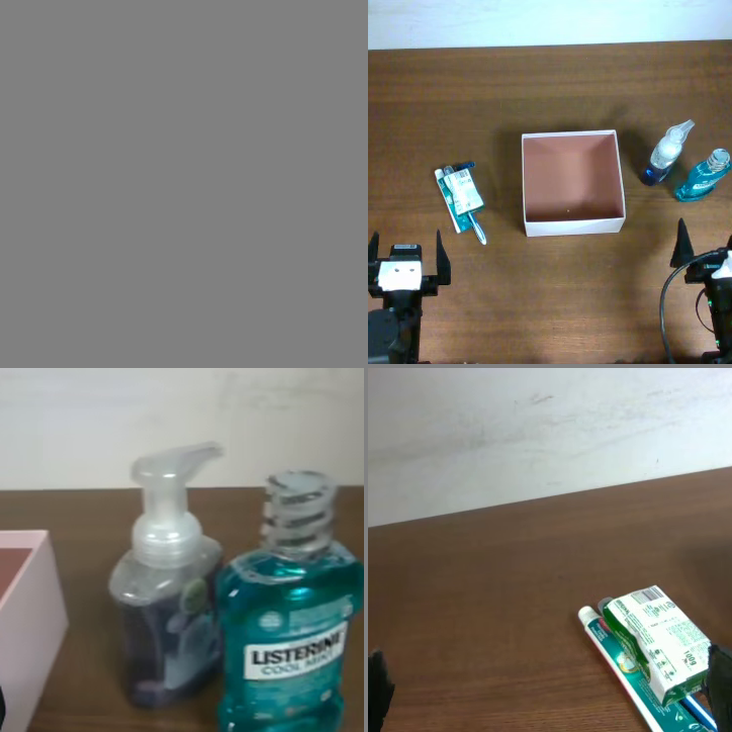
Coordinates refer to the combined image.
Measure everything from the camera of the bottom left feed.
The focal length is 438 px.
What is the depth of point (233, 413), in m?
0.58
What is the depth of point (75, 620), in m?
0.38
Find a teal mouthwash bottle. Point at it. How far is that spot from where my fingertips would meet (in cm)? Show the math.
Where the fingertips would meet: at (210, 689), depth ~ 9.5 cm
Teal mouthwash bottle: at (289, 624), depth ~ 20.7 cm
Forward = object depth - fingertip depth = 20.7 - 9.5 = 11.2 cm
Right of the fingertips ~ 3.8 cm
Down from the fingertips ~ 1.0 cm
Distance = sqrt(forward**2 + right**2 + down**2) = sqrt(11.2**2 + 3.8**2 + 1.0**2) = 11.9 cm
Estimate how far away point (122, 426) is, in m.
0.59
